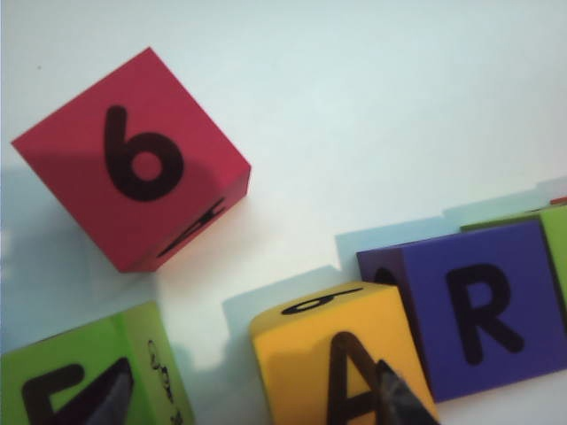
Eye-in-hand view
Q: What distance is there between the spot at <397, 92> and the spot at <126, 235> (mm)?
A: ~138 mm
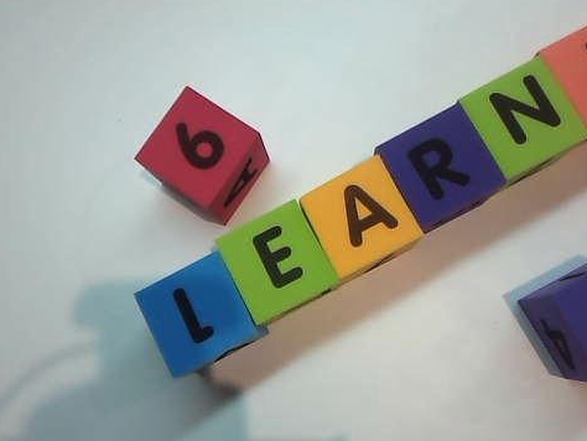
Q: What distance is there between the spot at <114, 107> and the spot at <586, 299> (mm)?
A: ~300 mm
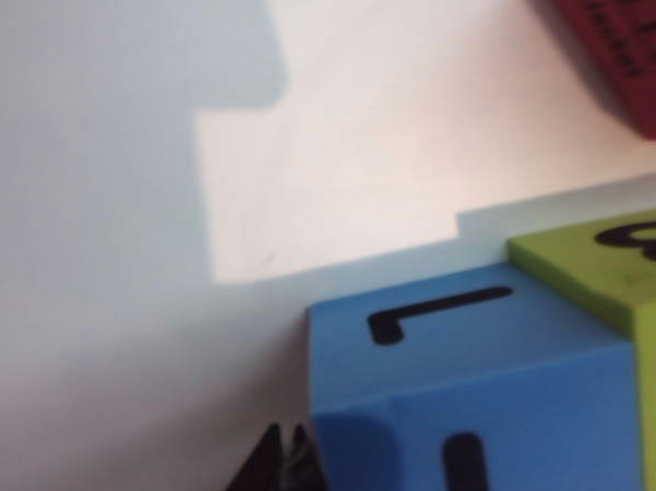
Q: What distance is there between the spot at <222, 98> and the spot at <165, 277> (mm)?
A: ~45 mm
